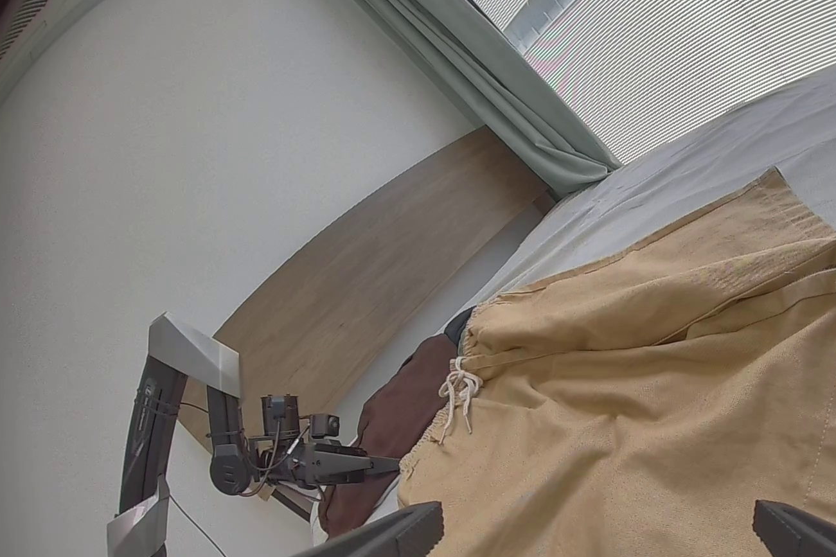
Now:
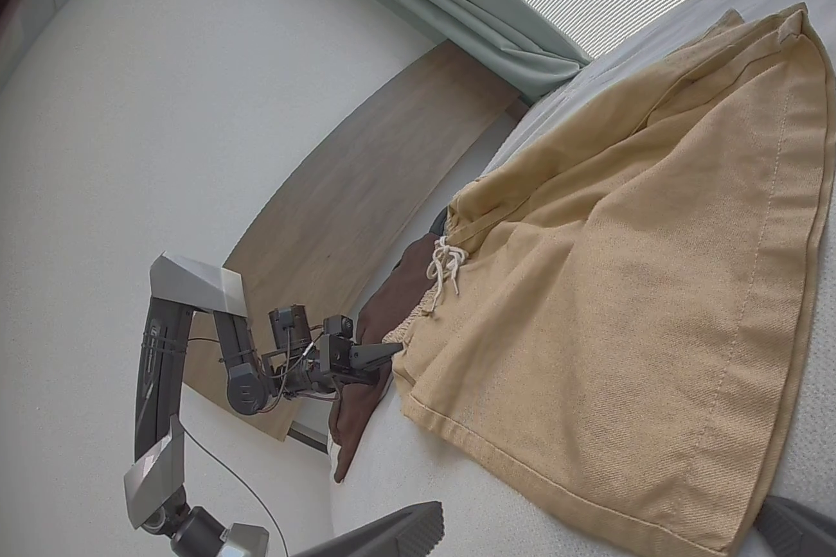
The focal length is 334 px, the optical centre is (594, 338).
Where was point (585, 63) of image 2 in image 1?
[613, 167]
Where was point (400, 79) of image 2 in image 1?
[435, 159]
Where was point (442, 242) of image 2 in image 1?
[457, 364]
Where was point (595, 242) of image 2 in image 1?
[624, 492]
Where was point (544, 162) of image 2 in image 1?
[574, 336]
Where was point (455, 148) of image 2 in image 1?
[480, 235]
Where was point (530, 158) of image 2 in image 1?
[560, 328]
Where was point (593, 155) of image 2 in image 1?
[626, 347]
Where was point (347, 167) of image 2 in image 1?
[373, 239]
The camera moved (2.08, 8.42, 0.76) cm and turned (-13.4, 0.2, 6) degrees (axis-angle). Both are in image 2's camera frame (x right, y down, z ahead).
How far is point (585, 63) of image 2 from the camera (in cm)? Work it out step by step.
Match in image 1: (613, 167)
Lens distortion: too large to triangulate
Estimated depth ≈ 100.6 cm
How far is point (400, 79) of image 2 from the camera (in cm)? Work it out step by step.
Match in image 1: (435, 159)
Lens distortion: too large to triangulate
Estimated depth ≈ 88.7 cm
